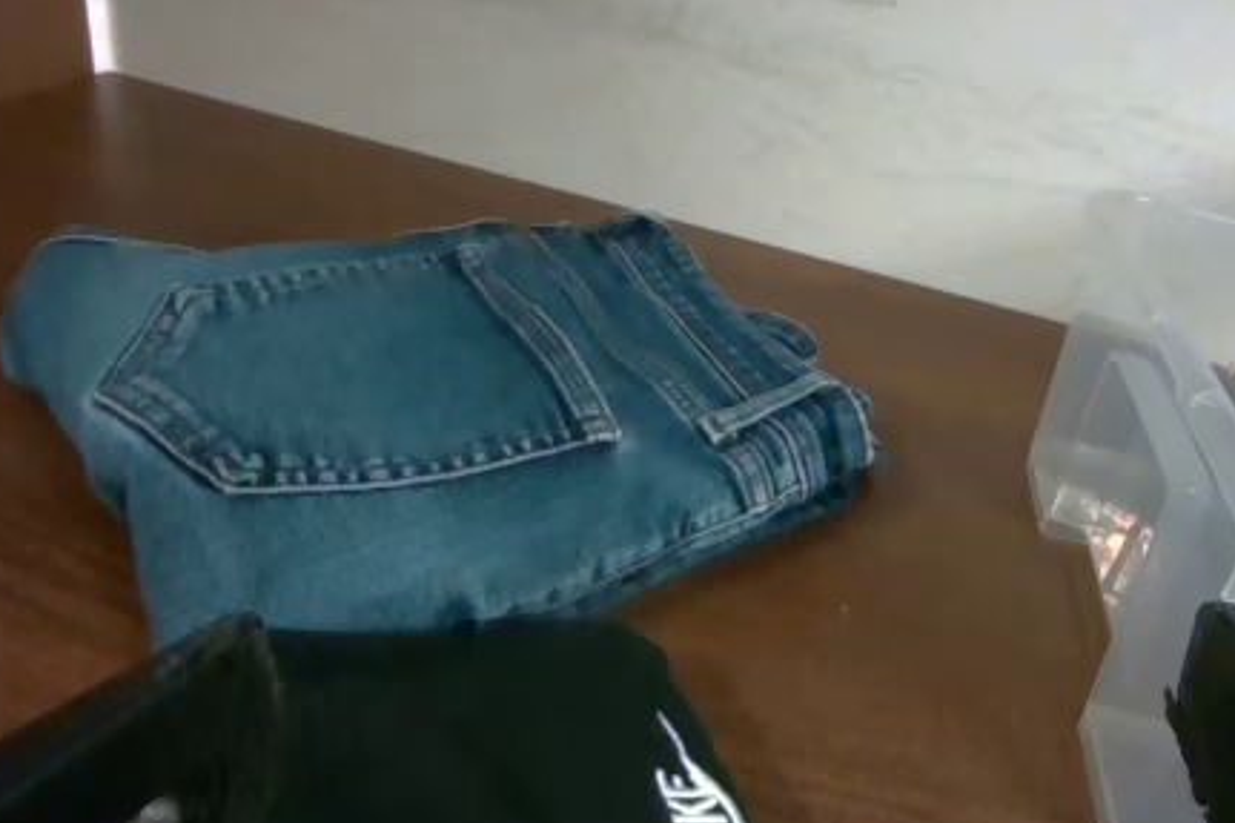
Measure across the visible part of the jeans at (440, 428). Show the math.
Physical span ≈ 28.0 cm
Endpoints: (69, 438), (865, 417)
Span in pixels = √((865 - 69)² + (438 - 417)²) = 796 px
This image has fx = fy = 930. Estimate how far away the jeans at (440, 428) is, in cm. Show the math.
Depth = focal length · physical span / span in pixels = 930 · 28.0 / 796 = 32.7 cm
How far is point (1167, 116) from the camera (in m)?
0.554
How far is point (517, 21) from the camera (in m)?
0.604
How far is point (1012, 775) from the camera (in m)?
0.303
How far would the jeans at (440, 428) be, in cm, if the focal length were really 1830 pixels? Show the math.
Depth = focal length · physical span / span in pixels = 1830 · 28.0 / 796 = 64.4 cm
